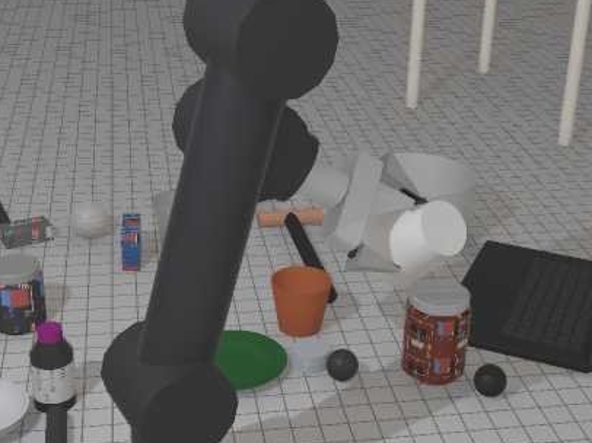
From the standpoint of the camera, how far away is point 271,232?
1.753m

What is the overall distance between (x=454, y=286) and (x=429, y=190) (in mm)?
496

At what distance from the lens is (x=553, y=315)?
1493 millimetres

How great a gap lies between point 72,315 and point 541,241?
79.7 centimetres

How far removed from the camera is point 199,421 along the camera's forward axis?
0.984 metres

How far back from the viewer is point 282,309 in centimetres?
142.9

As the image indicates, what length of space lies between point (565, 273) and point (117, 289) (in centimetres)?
70.1

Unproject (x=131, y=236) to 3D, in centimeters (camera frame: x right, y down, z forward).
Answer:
(-25.3, 2.4, 158.8)

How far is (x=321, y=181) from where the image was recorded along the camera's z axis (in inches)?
40.87

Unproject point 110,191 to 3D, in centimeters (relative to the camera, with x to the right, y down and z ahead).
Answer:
(-34.2, -5.5, 189.2)

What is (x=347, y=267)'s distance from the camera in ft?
3.464

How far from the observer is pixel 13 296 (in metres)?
1.400

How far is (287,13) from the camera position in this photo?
0.860m

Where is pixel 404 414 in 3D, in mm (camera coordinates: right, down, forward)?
(137, 243, 1285)

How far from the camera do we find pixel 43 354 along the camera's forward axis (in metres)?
1.240
